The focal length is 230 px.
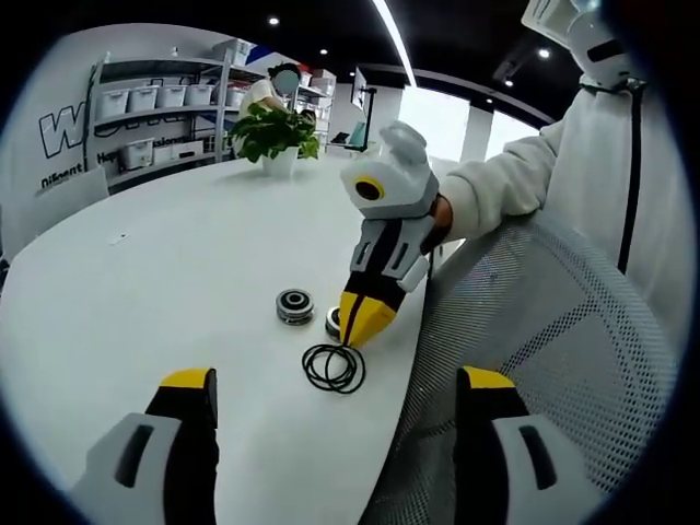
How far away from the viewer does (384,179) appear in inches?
6.96

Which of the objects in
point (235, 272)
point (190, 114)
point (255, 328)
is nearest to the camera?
point (255, 328)

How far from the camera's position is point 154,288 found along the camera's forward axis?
238 mm

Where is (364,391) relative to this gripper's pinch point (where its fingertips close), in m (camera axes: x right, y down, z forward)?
(0.014, 0.053, 0.071)

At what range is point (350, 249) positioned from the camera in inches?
15.97

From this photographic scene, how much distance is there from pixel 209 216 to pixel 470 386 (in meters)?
0.555

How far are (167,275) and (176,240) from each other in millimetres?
120

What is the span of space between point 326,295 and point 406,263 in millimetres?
135

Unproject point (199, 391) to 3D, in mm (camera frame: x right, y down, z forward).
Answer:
(-61, 52, 72)

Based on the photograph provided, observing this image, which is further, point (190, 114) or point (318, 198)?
point (190, 114)

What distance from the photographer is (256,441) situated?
13.0 cm

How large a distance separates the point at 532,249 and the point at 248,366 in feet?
1.062

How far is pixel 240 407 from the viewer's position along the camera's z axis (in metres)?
0.151

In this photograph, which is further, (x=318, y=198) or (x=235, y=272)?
(x=318, y=198)

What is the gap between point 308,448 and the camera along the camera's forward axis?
13.4cm

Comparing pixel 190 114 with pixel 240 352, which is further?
pixel 190 114

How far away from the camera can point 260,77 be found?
2.300m

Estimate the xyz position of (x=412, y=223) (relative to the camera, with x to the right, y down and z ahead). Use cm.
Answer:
(6.0, -3.9, 19.9)

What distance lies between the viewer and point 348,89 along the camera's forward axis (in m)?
4.622

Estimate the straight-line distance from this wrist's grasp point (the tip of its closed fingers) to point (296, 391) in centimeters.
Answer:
9.1

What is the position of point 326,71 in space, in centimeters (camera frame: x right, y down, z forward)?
(-41.6, -419.1, 363.4)

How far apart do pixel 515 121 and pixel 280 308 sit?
6.663 meters

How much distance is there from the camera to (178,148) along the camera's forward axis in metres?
1.767

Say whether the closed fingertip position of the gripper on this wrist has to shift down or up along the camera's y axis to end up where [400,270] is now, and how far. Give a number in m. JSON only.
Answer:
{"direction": "up", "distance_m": 0.055}

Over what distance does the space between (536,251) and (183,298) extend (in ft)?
1.400

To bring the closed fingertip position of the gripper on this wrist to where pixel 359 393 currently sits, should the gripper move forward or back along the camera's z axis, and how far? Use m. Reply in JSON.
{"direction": "forward", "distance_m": 0.069}

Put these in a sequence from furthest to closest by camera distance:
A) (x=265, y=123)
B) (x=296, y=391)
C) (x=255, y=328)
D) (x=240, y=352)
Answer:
(x=265, y=123), (x=255, y=328), (x=240, y=352), (x=296, y=391)
